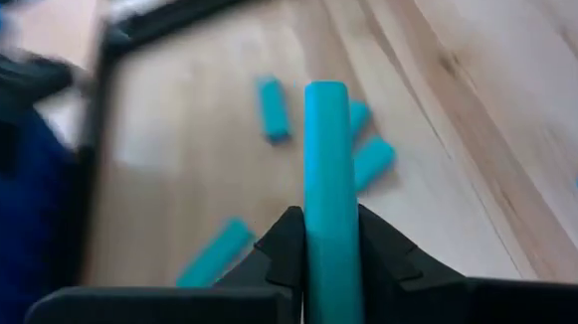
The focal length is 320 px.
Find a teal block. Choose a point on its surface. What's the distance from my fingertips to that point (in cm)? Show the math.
Where the fingertips would meet: at (319, 222), depth ≈ 11.0 cm
Teal block: at (334, 296), depth ≈ 8.0 cm
Ahead = object depth - fingertip depth = 8.0 - 11.0 = -3.0 cm
Right of the fingertips ≈ 0.1 cm
Down from the fingertips ≈ 1.4 cm
Total distance = √(ahead² + right² + down²) = √((-3.0)² + 0.1² + 1.4²) = 3.3 cm
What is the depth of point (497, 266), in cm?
21.1
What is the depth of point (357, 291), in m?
0.08
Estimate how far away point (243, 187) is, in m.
0.30
